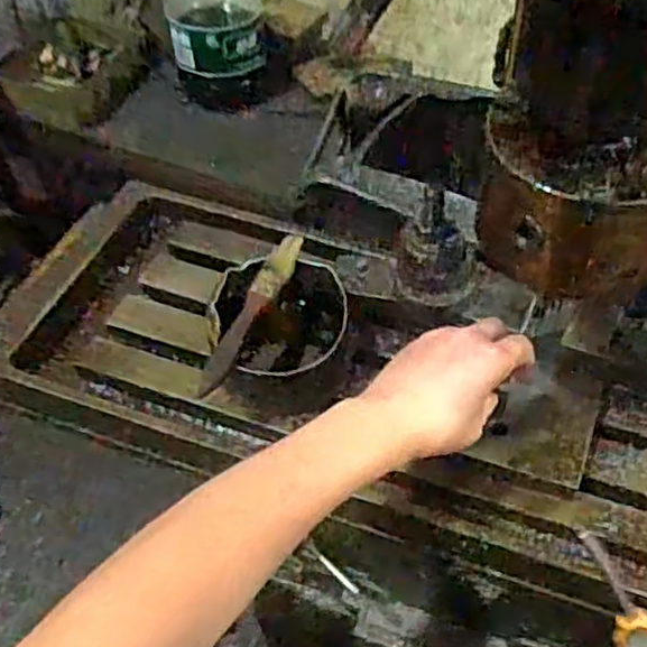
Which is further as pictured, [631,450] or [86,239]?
[86,239]

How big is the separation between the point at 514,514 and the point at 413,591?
0.157m

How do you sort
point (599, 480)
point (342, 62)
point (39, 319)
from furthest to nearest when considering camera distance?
point (342, 62), point (39, 319), point (599, 480)

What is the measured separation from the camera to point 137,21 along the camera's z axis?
173.5 cm

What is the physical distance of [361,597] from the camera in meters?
0.612

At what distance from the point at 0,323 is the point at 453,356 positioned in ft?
1.296

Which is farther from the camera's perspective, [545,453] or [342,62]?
[342,62]

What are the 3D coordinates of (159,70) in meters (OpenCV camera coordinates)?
(-0.341, -0.527, 1.774)

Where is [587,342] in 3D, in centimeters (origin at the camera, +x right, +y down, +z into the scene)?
(19.8, 1.6, 54.3)

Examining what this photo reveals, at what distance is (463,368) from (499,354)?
27 mm

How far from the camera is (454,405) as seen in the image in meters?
0.426

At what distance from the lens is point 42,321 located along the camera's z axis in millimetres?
663

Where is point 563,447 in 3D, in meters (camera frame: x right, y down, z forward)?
(0.172, 0.089, 0.507)

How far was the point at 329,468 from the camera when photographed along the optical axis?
1.245 ft

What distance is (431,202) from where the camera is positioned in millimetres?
526

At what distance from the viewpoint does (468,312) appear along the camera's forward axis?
1.865 feet

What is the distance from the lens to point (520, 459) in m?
0.507

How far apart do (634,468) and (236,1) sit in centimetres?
131.3

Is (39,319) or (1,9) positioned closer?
(39,319)

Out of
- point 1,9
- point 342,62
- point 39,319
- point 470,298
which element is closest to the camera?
point 470,298

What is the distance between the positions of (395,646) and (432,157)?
503 mm

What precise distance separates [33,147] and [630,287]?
1420 millimetres

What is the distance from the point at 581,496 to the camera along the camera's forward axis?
49.1 cm
